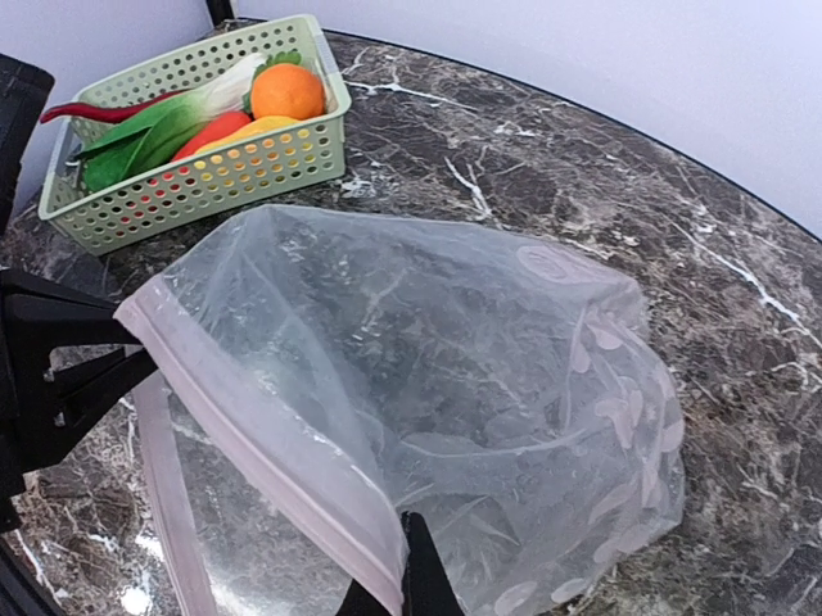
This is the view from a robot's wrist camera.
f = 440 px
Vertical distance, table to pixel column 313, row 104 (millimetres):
47
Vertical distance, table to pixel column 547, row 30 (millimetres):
66
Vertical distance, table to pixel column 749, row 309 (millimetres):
0
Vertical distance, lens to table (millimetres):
307
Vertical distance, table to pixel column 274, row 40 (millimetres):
60
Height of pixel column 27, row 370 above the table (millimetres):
200
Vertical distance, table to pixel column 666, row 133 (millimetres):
0
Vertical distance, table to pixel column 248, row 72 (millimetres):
58
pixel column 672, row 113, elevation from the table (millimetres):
29
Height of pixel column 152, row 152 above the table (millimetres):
57
